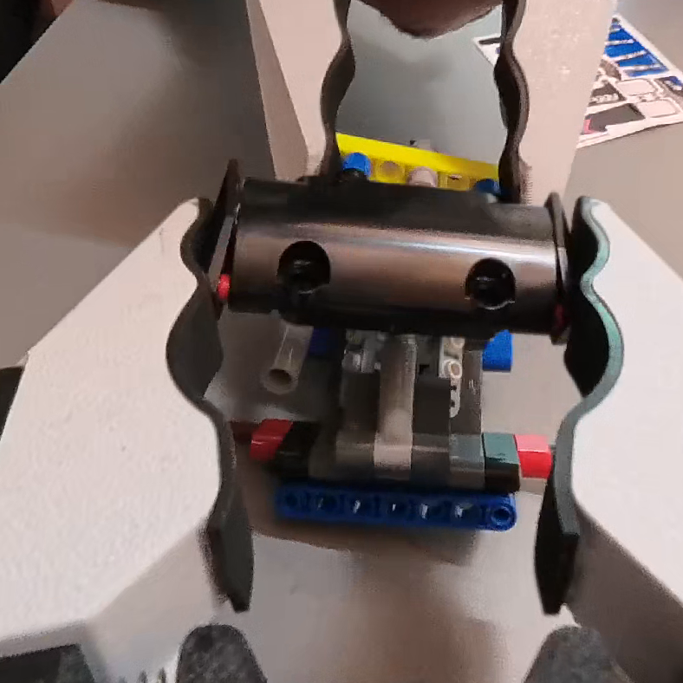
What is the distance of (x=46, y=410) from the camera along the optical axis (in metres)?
0.087

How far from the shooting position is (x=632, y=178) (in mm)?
255

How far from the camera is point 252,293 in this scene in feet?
0.387

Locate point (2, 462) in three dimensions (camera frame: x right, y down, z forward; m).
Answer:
(-0.036, 0.012, 0.081)

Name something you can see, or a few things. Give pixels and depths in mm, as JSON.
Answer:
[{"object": "chassis", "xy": [400, 440], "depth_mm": 151}, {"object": "sticker sheet", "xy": [643, 88], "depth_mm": 286}]

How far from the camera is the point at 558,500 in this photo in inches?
2.89

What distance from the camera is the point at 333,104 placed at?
15.9cm

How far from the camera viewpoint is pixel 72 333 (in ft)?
0.320

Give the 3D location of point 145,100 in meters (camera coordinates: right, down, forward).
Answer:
(-0.074, -0.093, 0.262)

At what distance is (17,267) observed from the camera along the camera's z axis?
0.710 ft

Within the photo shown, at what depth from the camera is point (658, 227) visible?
242mm
